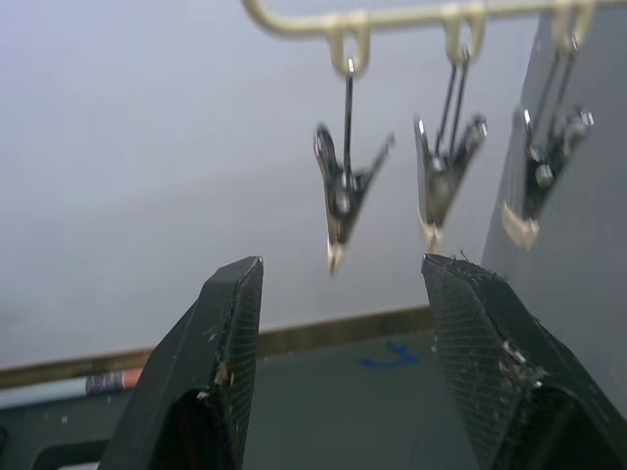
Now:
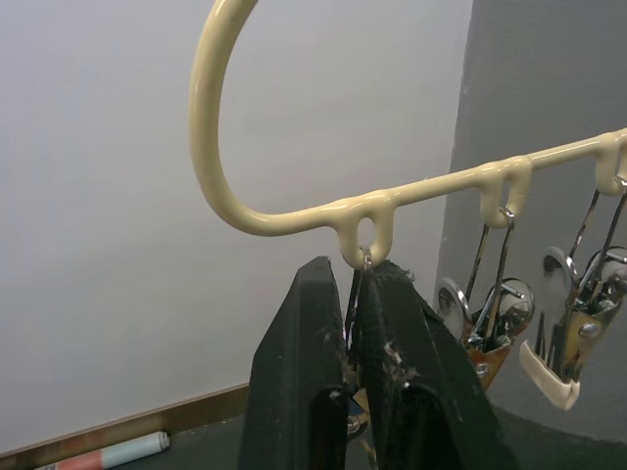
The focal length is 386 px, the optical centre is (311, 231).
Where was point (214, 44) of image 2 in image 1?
out of view
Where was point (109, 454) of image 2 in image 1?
hidden
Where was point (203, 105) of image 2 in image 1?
out of view
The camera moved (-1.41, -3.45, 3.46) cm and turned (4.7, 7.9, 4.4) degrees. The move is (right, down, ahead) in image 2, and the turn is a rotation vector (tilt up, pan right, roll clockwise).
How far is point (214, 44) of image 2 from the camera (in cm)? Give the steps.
Match in image 1: out of view, so can't triangulate
Depth by eye ≈ 6.4 cm
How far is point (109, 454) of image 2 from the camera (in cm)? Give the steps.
Match in image 1: hidden, so can't triangulate
Depth by eye ≈ 90.1 cm
